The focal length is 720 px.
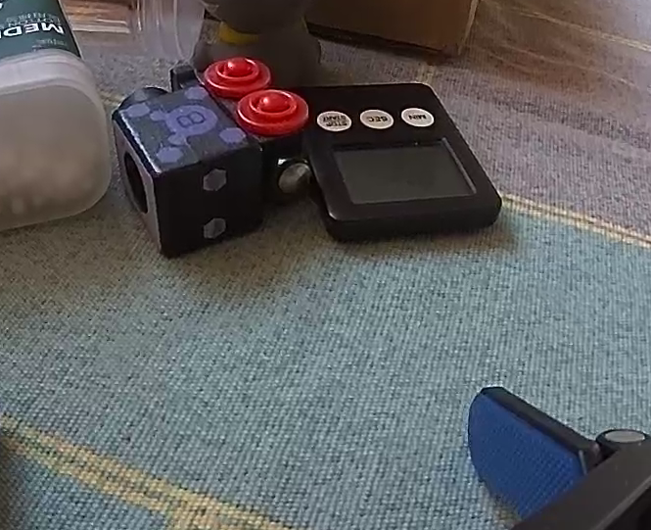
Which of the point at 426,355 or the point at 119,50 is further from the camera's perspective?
the point at 119,50

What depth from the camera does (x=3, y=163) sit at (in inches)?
6.85

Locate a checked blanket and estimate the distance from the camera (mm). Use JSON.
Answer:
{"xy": [358, 333], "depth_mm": 180}

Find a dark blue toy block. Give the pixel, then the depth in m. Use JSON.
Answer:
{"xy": [202, 167], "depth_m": 0.178}

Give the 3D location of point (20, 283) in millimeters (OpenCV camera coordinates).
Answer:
(-79, 5, 178)

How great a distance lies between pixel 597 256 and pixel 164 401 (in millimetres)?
133

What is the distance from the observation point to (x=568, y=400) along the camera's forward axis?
6.74 inches

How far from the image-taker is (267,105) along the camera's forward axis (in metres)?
0.196

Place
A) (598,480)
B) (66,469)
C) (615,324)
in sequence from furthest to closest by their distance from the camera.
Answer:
1. (615,324)
2. (66,469)
3. (598,480)

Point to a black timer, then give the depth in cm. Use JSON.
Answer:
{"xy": [393, 162], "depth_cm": 21.8}

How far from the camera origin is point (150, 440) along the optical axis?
0.151 meters

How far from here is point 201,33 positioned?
246 millimetres

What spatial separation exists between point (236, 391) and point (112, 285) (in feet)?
0.150

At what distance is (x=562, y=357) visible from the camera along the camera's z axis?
18.1cm

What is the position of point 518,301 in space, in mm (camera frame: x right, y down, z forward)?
(53, 10, 194)

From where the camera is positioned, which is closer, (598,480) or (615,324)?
(598,480)

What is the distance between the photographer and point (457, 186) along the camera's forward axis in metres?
0.213

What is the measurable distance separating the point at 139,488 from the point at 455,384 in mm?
77

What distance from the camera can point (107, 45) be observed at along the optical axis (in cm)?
27.2

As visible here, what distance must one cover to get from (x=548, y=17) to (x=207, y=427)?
27.9 centimetres
